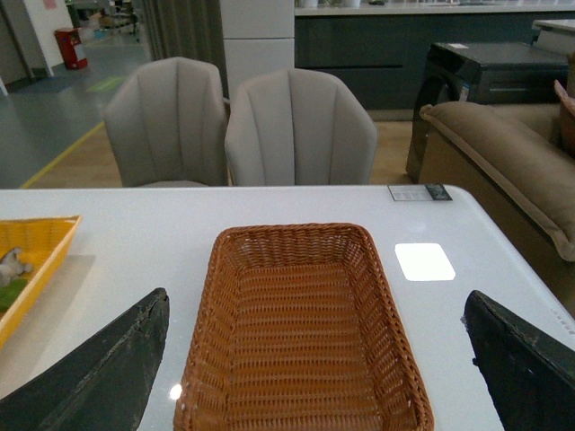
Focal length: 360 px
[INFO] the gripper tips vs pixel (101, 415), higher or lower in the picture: higher
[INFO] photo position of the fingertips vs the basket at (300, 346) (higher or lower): higher
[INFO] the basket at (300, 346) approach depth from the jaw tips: 246 mm
